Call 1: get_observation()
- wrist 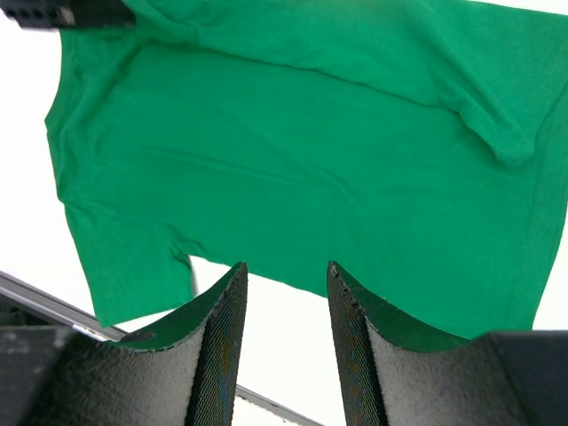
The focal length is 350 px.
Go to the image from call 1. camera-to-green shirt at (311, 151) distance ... 36.8 centimeters
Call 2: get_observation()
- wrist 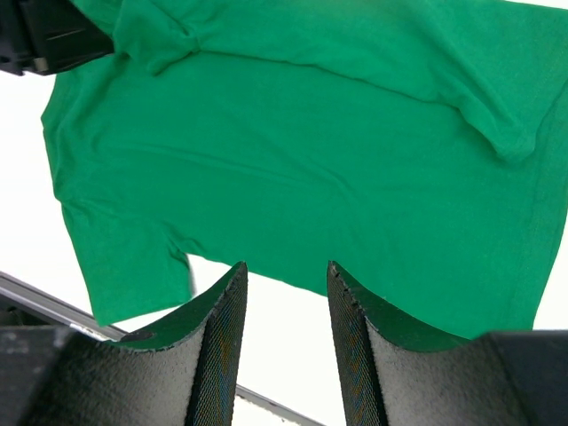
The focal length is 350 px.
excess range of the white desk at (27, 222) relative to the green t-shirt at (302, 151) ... 13.6 centimeters
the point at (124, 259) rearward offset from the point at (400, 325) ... 36.6 centimeters
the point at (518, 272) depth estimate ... 31.3 centimeters
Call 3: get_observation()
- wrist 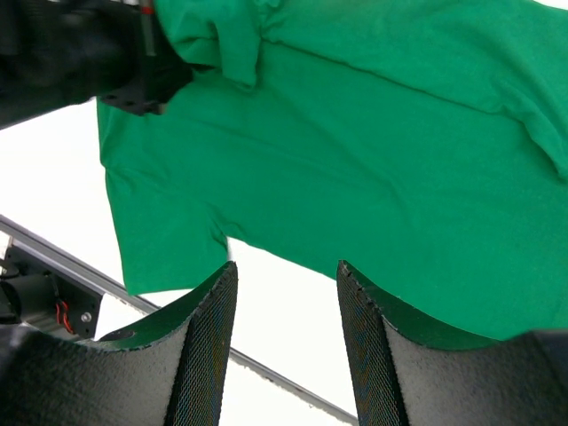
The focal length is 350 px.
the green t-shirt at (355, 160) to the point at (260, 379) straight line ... 28.6 centimeters
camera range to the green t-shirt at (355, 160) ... 37.3 centimeters
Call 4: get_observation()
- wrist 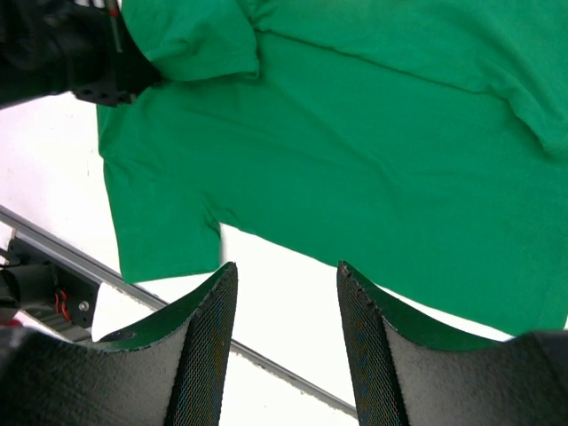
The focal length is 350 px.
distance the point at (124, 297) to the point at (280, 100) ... 34.4 centimeters
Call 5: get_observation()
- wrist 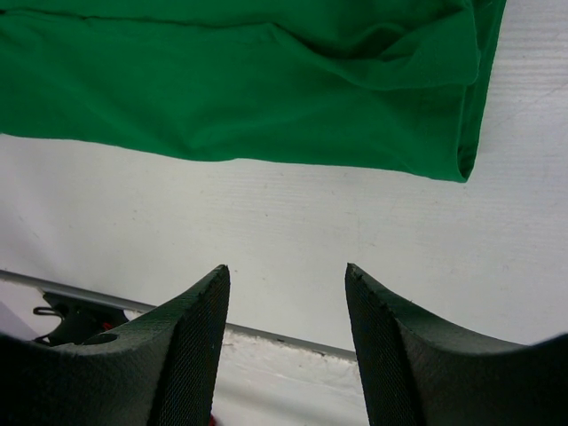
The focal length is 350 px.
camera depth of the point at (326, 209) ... 27.5 centimeters
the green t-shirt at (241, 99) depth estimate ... 22.9 centimeters
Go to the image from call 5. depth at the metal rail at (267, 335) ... 44.8 centimeters
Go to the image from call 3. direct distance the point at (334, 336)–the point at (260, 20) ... 36.4 centimeters
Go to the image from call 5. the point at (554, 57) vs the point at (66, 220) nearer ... the point at (554, 57)
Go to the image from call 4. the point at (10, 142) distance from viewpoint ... 56.5 centimeters
